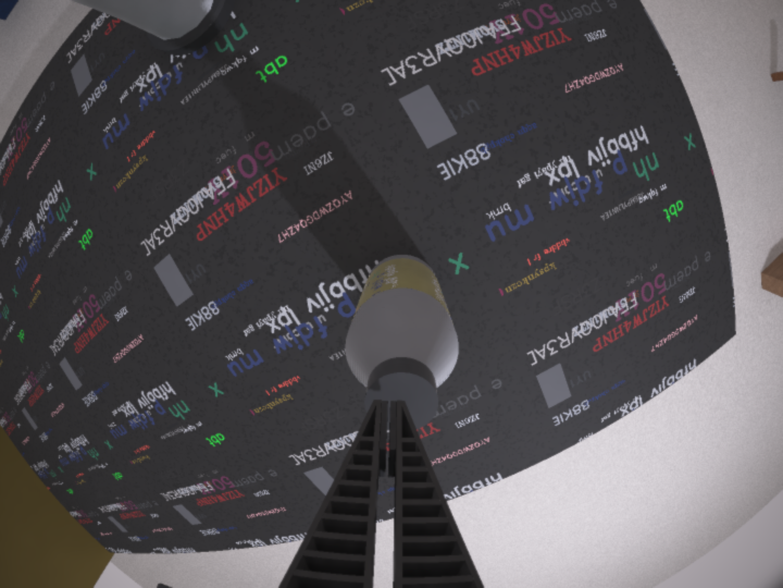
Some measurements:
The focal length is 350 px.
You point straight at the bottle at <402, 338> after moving 5 millimetres right and 9 millimetres up.
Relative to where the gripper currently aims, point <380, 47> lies 11 millimetres left and 166 millimetres up.
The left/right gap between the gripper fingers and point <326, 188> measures 53 millimetres left.
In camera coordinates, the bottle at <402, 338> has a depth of 158 millimetres.
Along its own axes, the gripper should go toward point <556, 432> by 175 millimetres right and 184 millimetres down.
